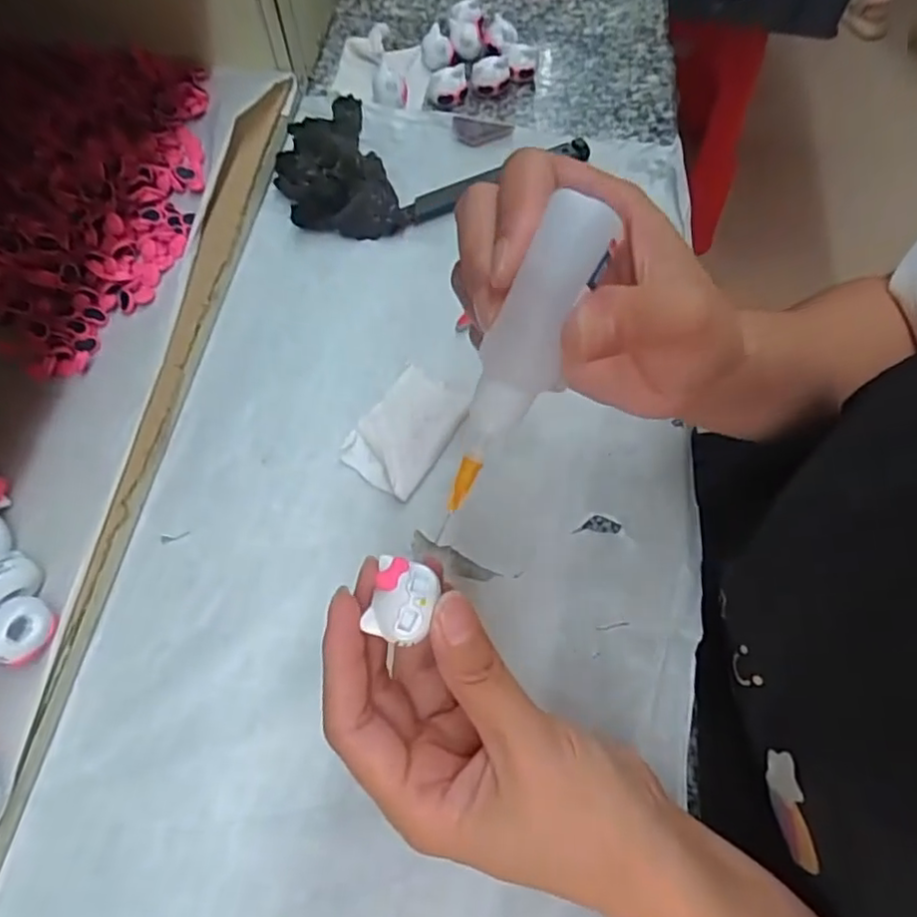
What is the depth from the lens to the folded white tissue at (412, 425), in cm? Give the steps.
Edges: (442, 381), (367, 483)
Actual size across the view ≈ 6.2 cm
Size in the image = √((442 - 367)² + (483 - 381)²) = 127 px
Focal length ≈ 640 px
Distance from the camera = focal length · actual size / size in the image = 640 · 6.2 / 127 = 31.2 cm
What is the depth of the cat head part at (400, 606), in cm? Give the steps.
Edges: (414, 561), (389, 643)
Actual size across the view ≈ 2.7 cm
Size in the image = √((414 - 389)² + (643 - 561)²) = 86 px
Distance from the camera = focal length · actual size / size in the image = 640 · 2.7 / 86 = 20.1 cm
